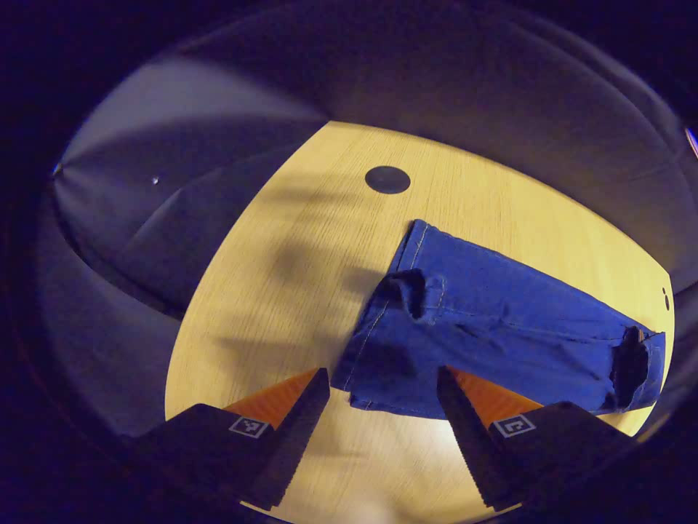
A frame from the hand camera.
[request] Has the spot at column 398, row 108 got more than 0.6 metres of space between it and the camera? Write 1 for yes and 0 for no.
[reply] 0
[request] Quick check: how far is the spot at column 567, row 334 from the spot at column 334, row 159 (metres)? Just the number.
[reply] 0.398
[request] Now find how far the spot at column 469, row 367 is from the spot at column 377, row 169. Use metres. Just the number.
[reply] 0.281
[request] Range to the spot at column 469, row 367 (metres)? Just the number.
[reply] 0.169
